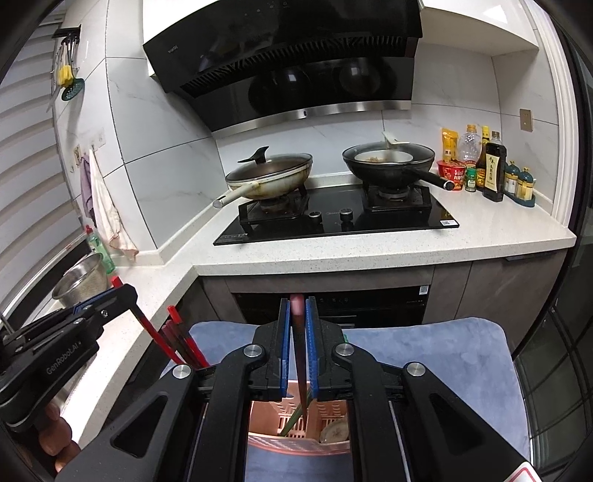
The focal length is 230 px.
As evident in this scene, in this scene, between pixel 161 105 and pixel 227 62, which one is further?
pixel 161 105

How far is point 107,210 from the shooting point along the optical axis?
55.5cm

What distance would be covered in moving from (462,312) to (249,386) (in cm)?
76.3

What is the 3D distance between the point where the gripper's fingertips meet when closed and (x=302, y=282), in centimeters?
48.1

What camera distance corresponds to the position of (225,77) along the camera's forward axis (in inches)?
25.32

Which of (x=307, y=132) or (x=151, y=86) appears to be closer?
(x=151, y=86)

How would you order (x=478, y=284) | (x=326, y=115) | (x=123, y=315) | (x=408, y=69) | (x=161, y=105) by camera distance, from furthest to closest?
(x=326, y=115) > (x=161, y=105) > (x=408, y=69) > (x=478, y=284) > (x=123, y=315)

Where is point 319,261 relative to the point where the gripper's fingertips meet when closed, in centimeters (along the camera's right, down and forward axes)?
(5.1, -0.8, 42.0)

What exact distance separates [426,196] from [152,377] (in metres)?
0.939

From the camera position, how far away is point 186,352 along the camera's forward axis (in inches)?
8.50

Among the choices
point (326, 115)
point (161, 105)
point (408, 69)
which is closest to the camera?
point (408, 69)

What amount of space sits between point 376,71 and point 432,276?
71.8 centimetres

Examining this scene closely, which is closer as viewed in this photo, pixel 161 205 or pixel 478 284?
pixel 478 284

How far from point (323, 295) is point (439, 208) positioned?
0.458 metres

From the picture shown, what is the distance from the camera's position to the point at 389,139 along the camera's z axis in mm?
598

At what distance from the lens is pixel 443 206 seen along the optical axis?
629 millimetres

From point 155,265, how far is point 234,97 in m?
0.704

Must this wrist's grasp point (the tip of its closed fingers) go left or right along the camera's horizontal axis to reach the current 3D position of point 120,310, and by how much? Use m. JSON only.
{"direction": "left", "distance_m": 0.126}

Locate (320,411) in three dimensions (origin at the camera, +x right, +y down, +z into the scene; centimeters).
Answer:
(3.0, 21.4, 24.8)

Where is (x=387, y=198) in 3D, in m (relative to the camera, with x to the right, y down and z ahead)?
(0.300, -0.171, 0.717)

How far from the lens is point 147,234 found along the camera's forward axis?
0.628 meters

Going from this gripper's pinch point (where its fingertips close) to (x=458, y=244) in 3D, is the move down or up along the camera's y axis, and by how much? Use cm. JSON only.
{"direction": "up", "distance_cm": 4.9}

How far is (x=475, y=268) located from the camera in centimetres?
49.1

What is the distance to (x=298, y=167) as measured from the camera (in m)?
0.700

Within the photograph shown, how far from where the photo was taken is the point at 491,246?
1.426ft

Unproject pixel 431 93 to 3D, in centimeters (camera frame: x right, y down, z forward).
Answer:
(58.3, -67.9, 69.9)

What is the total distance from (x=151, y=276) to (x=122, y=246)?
0.161 metres
